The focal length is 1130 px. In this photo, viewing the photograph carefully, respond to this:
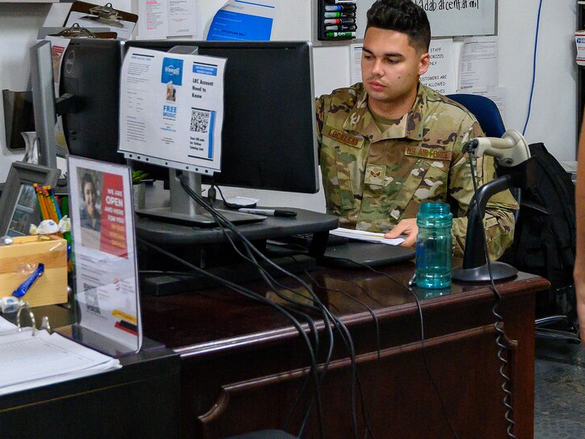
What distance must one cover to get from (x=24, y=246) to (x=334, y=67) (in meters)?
2.40

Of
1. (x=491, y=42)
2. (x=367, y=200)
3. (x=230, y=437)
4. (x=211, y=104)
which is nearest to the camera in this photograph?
(x=230, y=437)

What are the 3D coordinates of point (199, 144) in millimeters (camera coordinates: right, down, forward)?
(-169, -137, 2050)

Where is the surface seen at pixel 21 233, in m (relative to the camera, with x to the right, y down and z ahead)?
(-0.52, 0.03, 2.16)

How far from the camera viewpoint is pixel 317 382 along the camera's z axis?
1988 millimetres

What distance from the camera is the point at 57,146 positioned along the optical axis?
2.69m

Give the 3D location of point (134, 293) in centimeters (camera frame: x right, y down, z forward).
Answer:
(-24, 11, 169)

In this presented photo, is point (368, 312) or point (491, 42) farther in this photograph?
point (491, 42)

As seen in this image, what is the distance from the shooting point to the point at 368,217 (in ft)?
9.76

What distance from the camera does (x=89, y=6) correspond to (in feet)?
10.6

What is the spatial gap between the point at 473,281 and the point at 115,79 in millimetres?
835

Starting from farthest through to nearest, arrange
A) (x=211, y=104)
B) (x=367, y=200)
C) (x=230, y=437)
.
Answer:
(x=367, y=200), (x=211, y=104), (x=230, y=437)

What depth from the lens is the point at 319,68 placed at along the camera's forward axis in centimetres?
415

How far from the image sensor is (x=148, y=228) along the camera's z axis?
2139 millimetres

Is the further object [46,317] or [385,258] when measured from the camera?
[385,258]

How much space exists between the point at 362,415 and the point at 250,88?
25.3 inches

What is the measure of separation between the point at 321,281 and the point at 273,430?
52cm

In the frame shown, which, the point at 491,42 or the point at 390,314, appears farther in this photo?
the point at 491,42

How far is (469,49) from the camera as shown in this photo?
14.9ft

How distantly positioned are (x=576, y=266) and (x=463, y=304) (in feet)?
2.44

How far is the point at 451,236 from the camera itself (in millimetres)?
2323

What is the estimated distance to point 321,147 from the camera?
311 cm

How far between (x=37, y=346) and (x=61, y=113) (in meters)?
0.92
